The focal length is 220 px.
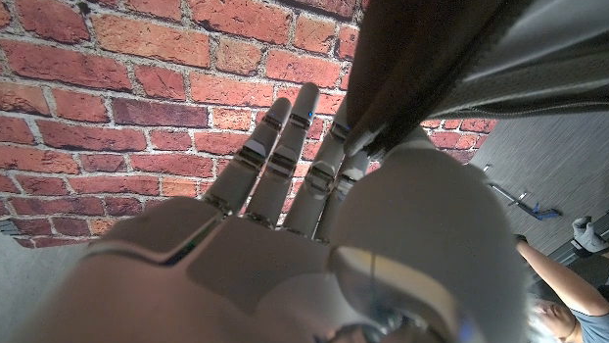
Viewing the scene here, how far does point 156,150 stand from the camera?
1.824 feet

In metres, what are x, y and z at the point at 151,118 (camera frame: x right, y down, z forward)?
(-0.343, -0.110, 0.504)

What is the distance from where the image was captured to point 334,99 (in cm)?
58.8

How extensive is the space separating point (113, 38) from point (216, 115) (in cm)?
20.7

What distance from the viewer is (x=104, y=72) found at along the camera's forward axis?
439mm

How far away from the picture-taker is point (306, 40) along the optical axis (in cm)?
48.2

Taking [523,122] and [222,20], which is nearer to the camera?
[222,20]

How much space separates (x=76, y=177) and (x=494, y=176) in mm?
2398

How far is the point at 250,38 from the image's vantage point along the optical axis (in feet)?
1.503

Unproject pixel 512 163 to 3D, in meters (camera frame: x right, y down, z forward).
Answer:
(1.581, -0.057, 1.600)

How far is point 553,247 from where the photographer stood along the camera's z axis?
1420 millimetres

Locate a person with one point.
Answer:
(572,291)

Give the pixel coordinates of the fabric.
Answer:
[454, 65]

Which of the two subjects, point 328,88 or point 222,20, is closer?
point 222,20

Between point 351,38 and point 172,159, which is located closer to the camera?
point 351,38

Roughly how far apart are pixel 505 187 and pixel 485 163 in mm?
225

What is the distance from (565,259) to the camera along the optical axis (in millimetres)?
1375

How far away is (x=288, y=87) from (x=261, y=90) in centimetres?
6.3

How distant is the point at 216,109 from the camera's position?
0.527 m
